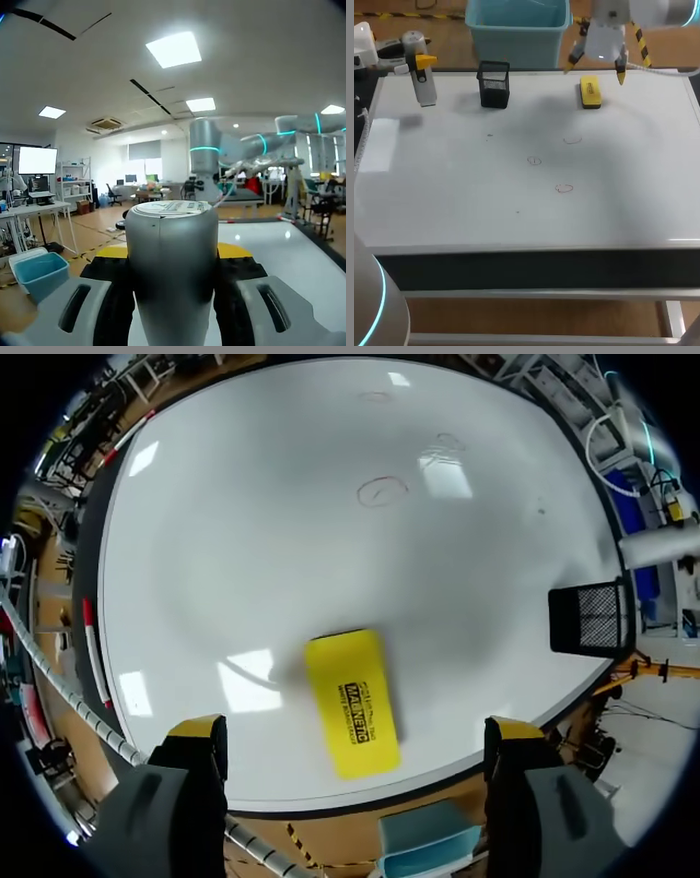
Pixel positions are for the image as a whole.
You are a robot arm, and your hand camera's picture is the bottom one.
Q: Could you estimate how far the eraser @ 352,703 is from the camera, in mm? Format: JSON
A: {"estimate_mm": 144}
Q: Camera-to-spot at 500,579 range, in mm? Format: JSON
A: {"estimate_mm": 184}
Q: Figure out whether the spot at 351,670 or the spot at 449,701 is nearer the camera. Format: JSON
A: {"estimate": "spot at 351,670"}
